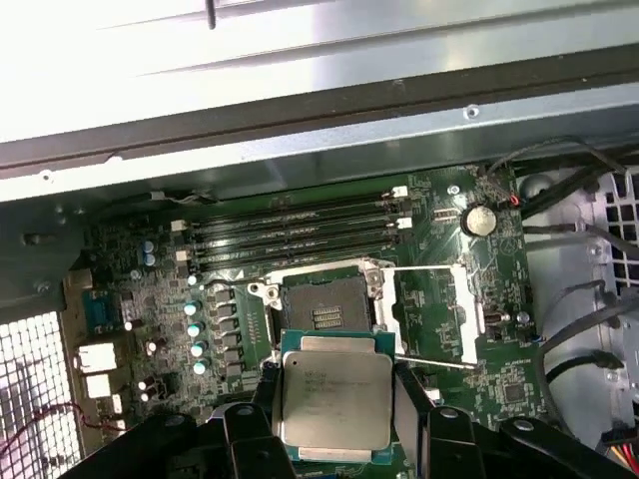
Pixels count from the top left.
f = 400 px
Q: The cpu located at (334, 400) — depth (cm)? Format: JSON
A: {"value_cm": 15.1}
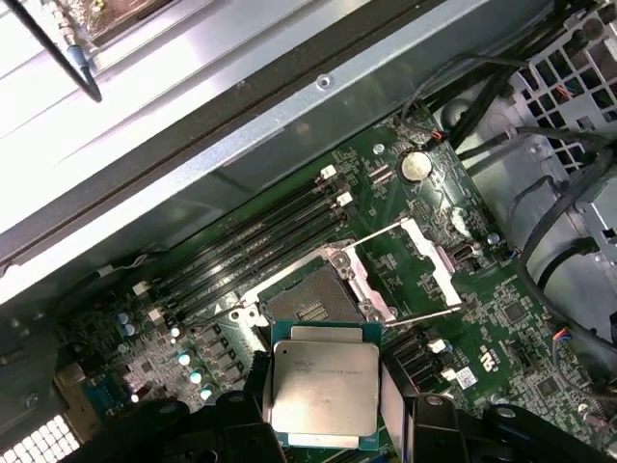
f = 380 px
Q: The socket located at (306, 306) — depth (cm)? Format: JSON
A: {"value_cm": 26.7}
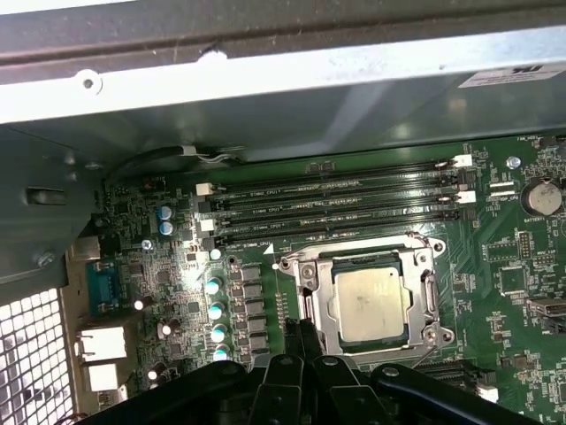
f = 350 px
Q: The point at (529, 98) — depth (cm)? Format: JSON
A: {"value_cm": 13.7}
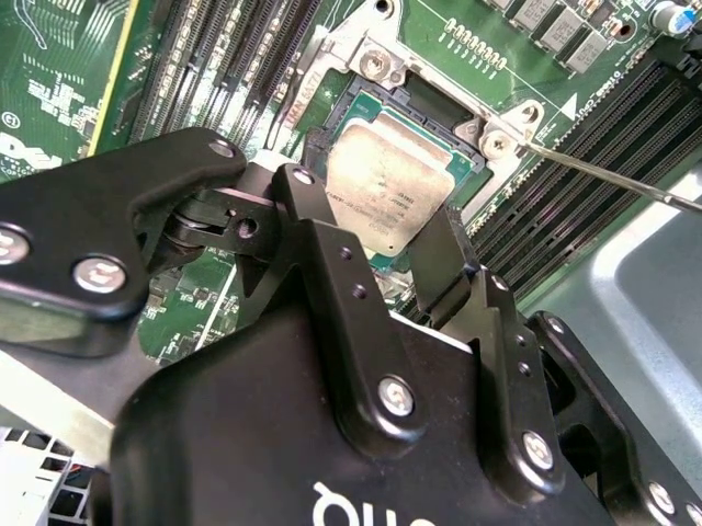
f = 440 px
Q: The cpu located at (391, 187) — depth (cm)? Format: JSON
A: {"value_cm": 14.8}
